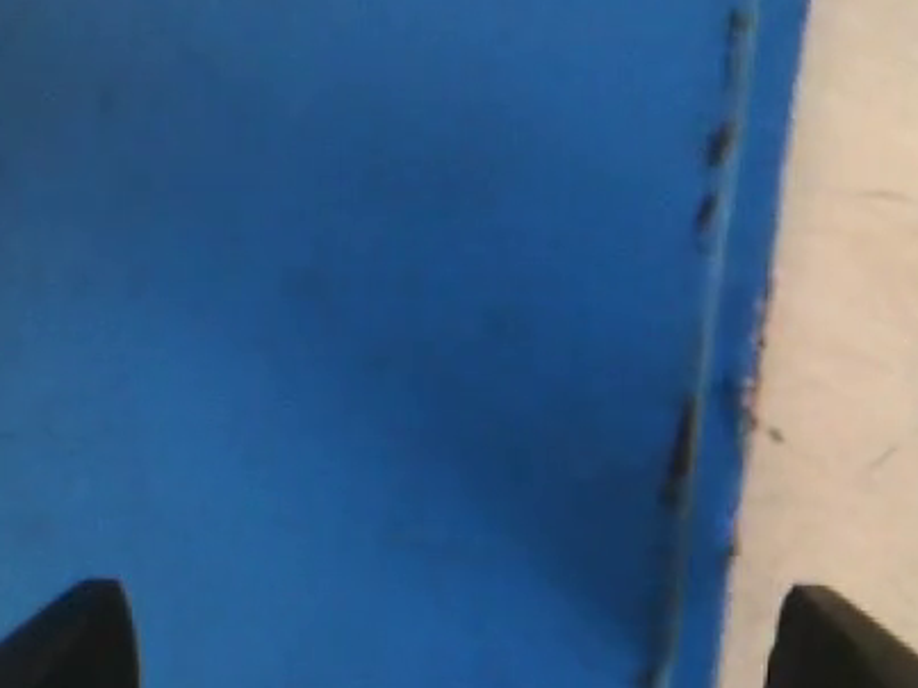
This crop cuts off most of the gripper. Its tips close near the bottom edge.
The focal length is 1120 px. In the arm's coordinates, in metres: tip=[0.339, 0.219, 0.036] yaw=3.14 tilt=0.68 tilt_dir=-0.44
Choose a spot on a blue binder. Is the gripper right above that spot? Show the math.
Blue binder: pixel (356, 181)
Where the gripper would land: (635, 572)
Error right in the image ≈ -0.050 m
Error up in the image ≈ 0.055 m
Image right, in the arm's axes = (cos(yaw), sin(yaw)) = (cos(3.14), sin(3.14)) = (-1.000, 0.002)
Image up, in the arm's axes = (-sin(yaw), cos(yaw)) = (-0.002, -1.000)
Move = error right × image right + error up × image up = -0.050 × (-1.000, 0.002) + 0.055 × (-0.002, -1.000) = (0.050, -0.055) m
Target = tip + move = (0.339, 0.219) + (0.050, -0.055) = (0.389, 0.164) m
Distance to move = √(0.050² + (-0.055)²) = 0.074 m
Lined up (within 0.02 m)? 0.074 ≥ 0.02, so no
